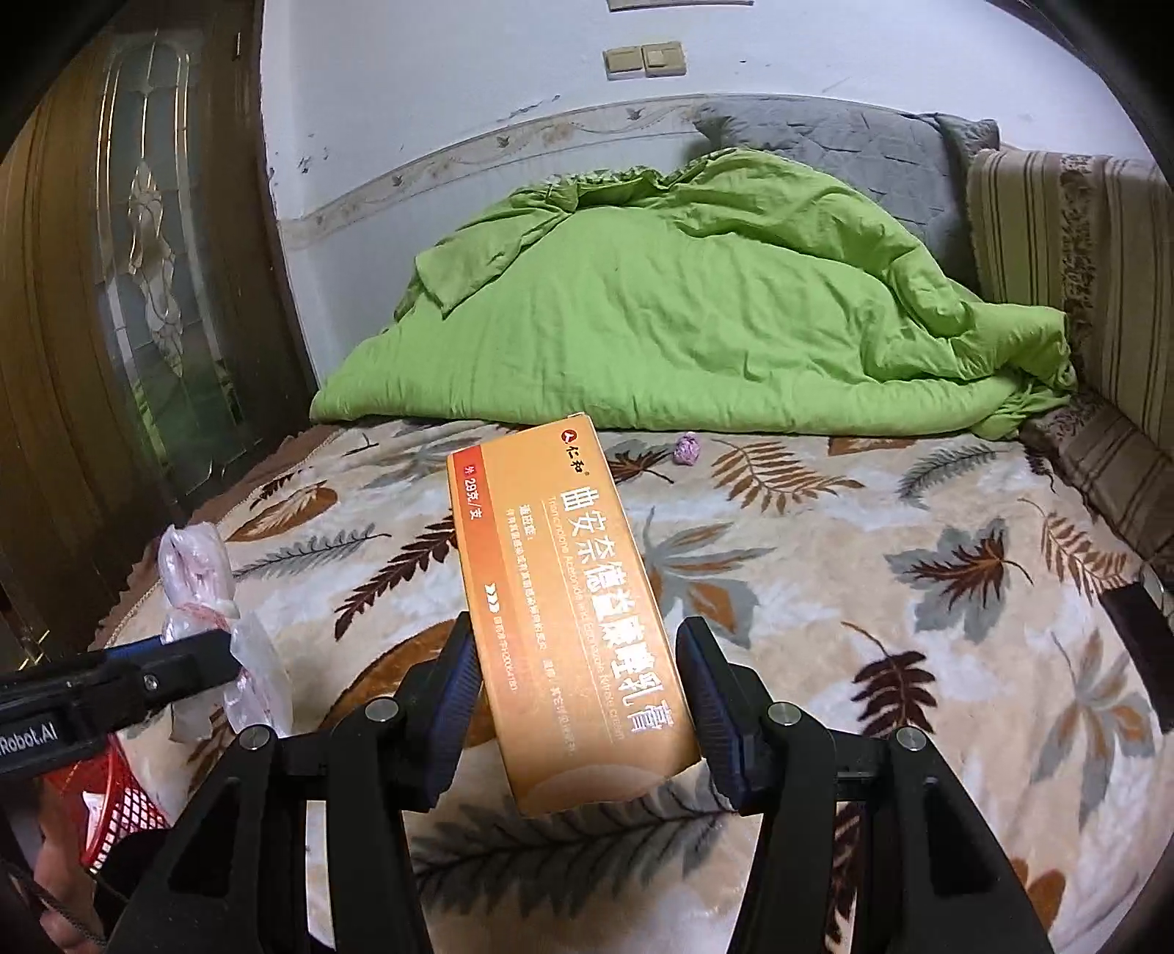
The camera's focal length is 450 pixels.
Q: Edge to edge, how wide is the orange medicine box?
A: roughly 1.8 inches
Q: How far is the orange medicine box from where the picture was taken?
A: roughly 4.1 inches
